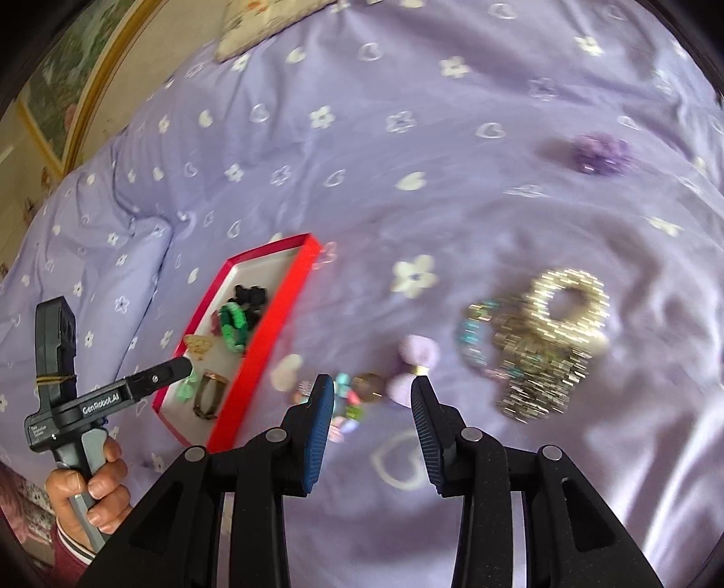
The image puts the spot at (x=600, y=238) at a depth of 15.6 centimeters.
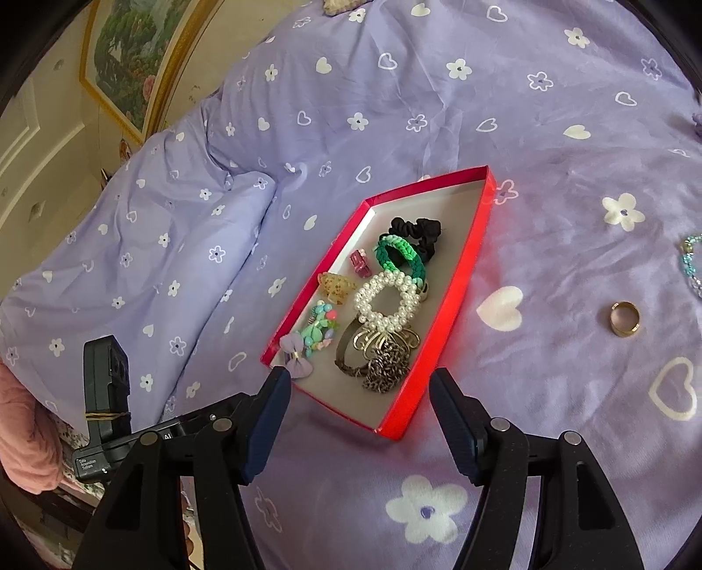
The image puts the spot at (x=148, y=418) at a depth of 45.6 centimeters.
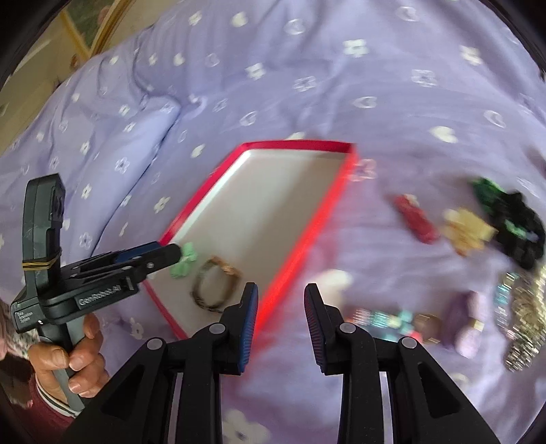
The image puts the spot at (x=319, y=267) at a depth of 18.8 centimeters.
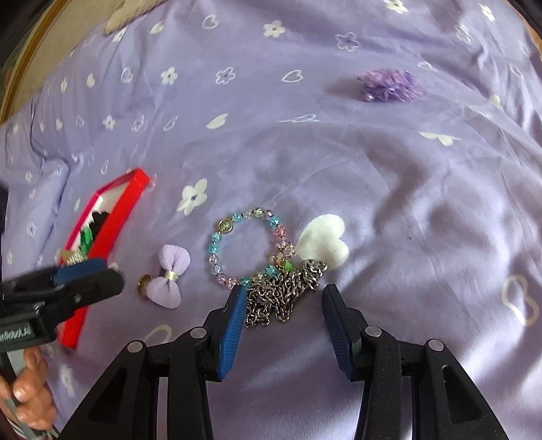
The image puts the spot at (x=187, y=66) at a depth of 36.8 centimeters.
